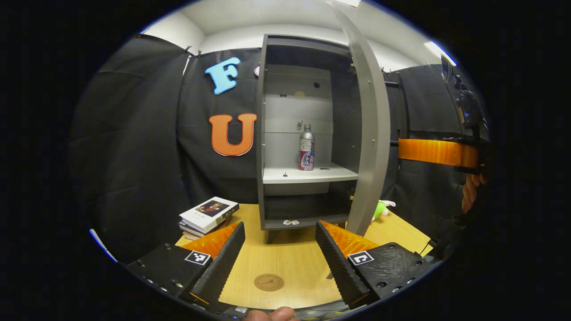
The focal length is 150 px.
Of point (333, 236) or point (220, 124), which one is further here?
point (220, 124)

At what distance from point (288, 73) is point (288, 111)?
25.3 cm

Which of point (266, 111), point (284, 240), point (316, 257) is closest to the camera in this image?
point (316, 257)

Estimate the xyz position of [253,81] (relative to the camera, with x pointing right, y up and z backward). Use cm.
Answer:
(-20.5, 60.5, -79.3)

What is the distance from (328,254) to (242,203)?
36.03 inches

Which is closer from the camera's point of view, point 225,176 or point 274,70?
point 274,70

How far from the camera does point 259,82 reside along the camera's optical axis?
356 millimetres

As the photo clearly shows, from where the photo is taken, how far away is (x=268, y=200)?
705 millimetres

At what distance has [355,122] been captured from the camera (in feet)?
1.628

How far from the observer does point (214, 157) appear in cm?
83.6

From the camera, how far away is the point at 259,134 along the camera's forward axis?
1.263 feet

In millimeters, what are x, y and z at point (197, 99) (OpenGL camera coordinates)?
(-579, 474, -740)

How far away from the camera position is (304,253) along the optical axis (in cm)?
45.2

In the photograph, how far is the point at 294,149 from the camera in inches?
28.08

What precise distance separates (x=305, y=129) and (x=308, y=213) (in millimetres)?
409

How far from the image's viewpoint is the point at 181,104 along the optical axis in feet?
2.311

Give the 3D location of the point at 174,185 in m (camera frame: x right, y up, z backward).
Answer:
(-0.674, -0.164, -0.676)

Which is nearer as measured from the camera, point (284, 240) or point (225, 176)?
point (284, 240)

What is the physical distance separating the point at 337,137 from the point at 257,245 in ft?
2.196

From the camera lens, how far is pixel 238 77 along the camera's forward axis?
76.7 centimetres

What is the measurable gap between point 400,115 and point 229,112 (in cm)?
135.4

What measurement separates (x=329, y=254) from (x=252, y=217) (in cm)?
72.4

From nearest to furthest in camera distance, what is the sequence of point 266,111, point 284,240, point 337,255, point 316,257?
point 337,255, point 316,257, point 284,240, point 266,111
